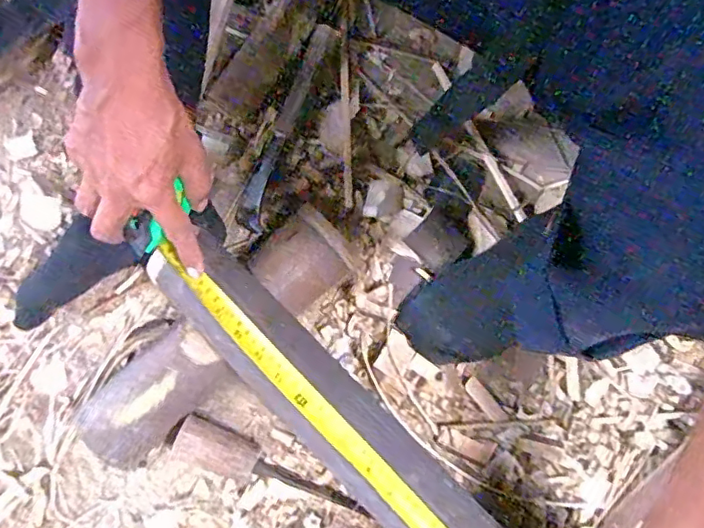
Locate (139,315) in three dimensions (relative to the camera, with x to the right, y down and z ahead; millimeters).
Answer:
(-223, 54, 587)

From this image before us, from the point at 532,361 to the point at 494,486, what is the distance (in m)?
0.128

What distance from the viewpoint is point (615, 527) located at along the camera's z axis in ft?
1.666

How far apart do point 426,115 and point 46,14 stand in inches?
18.47

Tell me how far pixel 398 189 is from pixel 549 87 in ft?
0.591

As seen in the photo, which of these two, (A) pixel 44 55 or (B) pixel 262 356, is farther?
(A) pixel 44 55

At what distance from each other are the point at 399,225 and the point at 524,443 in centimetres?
24.7

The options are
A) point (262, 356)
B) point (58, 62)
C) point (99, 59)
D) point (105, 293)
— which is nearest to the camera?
point (99, 59)

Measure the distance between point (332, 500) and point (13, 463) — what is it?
32.0 cm

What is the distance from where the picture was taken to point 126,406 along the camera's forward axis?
1.677 feet

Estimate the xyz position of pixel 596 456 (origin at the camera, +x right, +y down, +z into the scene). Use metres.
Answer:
(0.228, 0.180, 0.521)

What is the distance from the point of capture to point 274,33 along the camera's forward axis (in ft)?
2.037

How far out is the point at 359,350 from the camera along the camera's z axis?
1.863 feet

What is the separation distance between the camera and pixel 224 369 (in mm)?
545

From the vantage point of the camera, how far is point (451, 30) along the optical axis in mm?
585

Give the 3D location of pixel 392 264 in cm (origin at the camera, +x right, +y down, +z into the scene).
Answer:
(4.3, 0.1, 58.6)

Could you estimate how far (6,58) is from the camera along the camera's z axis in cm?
66.1

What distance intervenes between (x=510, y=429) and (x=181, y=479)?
1.065 feet

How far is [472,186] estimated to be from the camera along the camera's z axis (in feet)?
1.978

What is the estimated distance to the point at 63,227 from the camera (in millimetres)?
628

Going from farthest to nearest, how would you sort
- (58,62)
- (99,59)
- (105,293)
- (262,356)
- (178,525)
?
(58,62)
(105,293)
(178,525)
(262,356)
(99,59)

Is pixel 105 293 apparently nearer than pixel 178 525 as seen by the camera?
No

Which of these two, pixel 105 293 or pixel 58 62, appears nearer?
pixel 105 293
